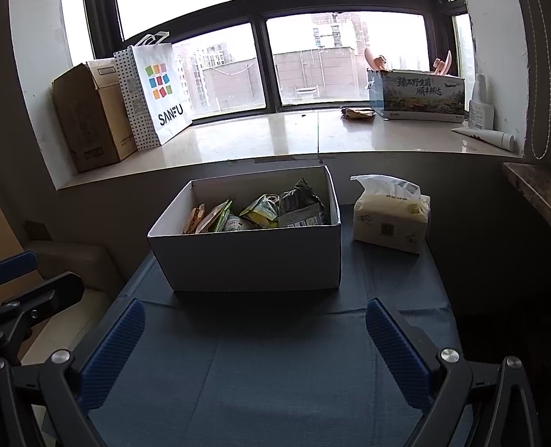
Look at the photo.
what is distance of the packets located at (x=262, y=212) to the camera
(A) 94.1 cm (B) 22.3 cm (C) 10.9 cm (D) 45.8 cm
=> (D) 45.8 cm
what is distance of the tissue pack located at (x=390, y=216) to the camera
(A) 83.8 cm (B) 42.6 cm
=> (B) 42.6 cm
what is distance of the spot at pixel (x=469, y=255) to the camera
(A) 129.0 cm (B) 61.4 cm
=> (B) 61.4 cm
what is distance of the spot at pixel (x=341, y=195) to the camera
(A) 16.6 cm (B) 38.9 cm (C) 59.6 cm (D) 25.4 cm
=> (C) 59.6 cm
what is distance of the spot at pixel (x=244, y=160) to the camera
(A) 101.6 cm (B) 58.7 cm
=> (B) 58.7 cm
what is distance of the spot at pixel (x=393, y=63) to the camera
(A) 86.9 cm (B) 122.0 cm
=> (A) 86.9 cm
